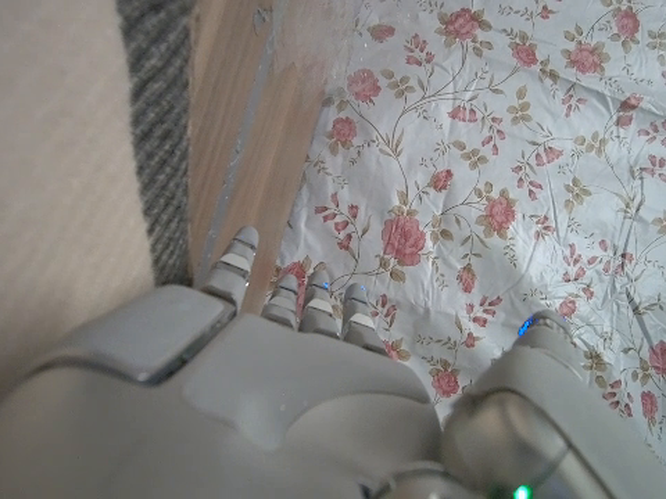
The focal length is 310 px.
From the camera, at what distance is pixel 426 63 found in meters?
0.567

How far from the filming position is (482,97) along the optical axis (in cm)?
56.2

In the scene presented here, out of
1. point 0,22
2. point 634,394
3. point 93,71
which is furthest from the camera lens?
point 634,394

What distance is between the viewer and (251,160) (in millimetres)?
284

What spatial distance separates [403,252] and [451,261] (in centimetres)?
8.8

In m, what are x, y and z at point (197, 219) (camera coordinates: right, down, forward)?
(-0.089, -0.018, 0.216)

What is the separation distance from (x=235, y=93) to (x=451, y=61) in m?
0.500

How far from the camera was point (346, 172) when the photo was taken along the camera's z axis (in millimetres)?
551

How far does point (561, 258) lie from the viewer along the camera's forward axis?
1.728ft

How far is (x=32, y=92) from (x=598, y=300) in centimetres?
72.9

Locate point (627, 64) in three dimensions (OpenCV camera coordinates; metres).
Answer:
(0.564, -0.327, 0.554)

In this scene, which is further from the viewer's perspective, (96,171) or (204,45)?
(204,45)

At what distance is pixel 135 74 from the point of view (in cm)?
10.5

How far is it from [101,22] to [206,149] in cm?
11.2

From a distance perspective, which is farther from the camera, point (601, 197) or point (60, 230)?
point (601, 197)

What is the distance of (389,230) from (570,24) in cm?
50.5

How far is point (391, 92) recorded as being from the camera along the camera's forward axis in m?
0.565

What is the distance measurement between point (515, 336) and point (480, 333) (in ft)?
0.208

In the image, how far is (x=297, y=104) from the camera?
1.241 feet

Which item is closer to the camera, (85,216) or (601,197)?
(85,216)

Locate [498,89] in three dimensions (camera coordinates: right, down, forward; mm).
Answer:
(312, -276, 562)

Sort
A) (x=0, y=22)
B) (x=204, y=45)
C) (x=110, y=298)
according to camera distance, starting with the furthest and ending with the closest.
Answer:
1. (x=204, y=45)
2. (x=110, y=298)
3. (x=0, y=22)

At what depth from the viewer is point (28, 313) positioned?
9.3 centimetres
